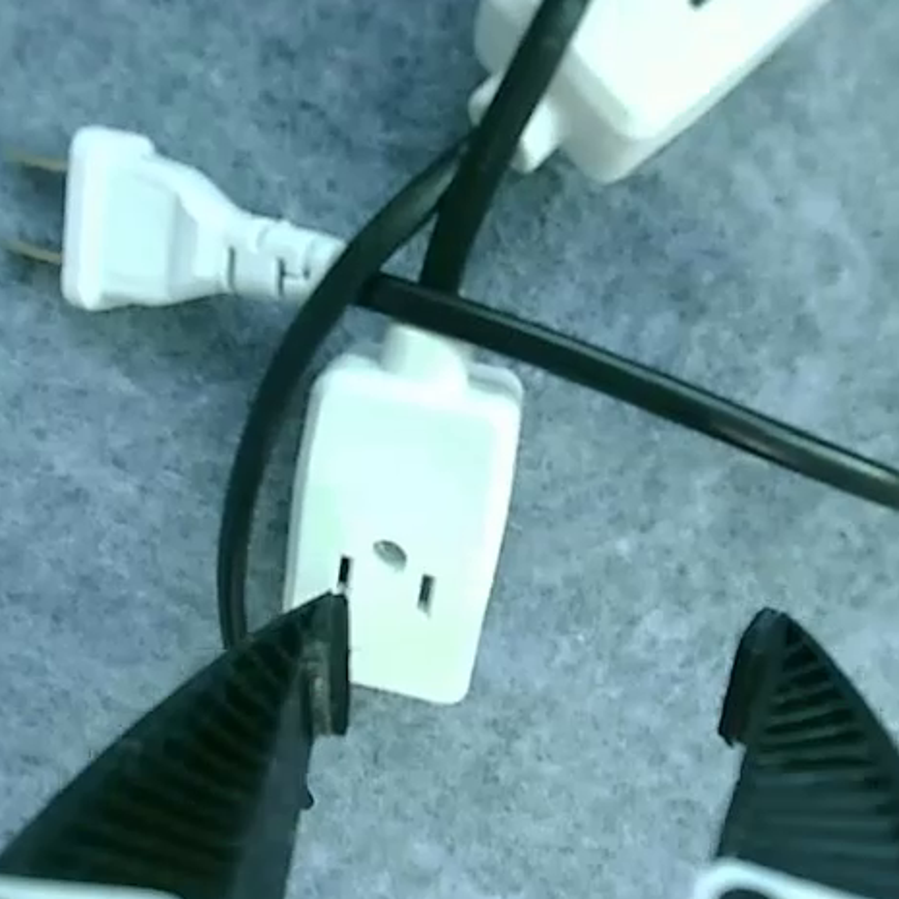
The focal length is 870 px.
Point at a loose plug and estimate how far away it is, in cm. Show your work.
Position in the image: (151, 221)
Edge pixels: (121, 306), (194, 169)
Size in pixels = √((194 - 121)² + (306 - 169)²) = 155 px
Actual size ≈ 2.2 cm
Depth = focal length × actual size / size in pixels = 870 × 2.2 / 155 = 12.3 cm
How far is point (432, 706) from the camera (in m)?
0.155
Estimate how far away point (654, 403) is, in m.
0.110
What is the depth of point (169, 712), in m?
0.098
